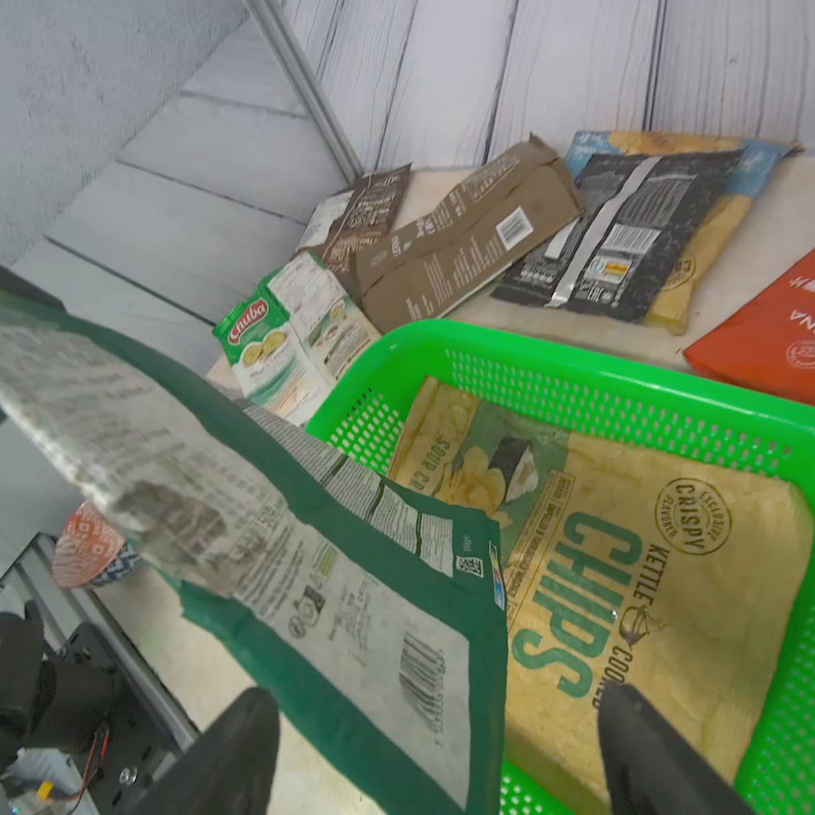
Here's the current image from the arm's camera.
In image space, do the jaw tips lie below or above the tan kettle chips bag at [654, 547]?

below

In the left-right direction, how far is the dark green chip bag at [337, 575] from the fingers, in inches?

1.3 in to the left

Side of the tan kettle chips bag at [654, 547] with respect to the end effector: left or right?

right

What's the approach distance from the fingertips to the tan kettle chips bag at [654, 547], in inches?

6.8 in

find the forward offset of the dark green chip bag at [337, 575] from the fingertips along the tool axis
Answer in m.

0.047 m

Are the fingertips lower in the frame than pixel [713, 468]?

yes

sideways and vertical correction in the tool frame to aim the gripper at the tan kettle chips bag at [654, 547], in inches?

5.4 in to the right and 4.2 in down

